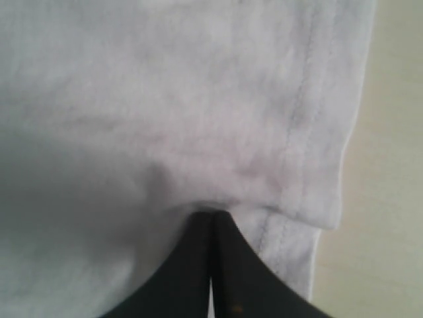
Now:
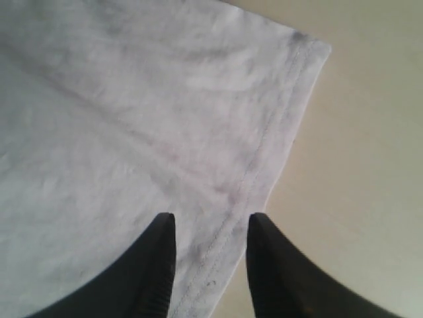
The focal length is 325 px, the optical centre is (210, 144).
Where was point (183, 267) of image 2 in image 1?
hidden
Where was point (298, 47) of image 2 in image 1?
out of view
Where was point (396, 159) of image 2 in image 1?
out of view
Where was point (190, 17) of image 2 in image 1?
out of view
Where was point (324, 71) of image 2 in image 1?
out of view
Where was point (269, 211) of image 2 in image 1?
[349, 190]
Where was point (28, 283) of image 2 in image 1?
out of view
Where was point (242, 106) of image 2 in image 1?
[254, 15]
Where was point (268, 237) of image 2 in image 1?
on the gripper
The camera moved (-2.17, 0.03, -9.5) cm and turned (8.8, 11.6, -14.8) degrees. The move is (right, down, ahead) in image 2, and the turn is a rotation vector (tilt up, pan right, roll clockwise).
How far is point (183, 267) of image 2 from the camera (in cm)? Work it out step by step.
Same point in image 1: hidden, so can't triangulate
Depth by eye ~ 21.0 cm
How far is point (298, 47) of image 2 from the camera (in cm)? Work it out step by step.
Same point in image 1: out of view, so can't triangulate
Depth by eye ~ 23.1 cm
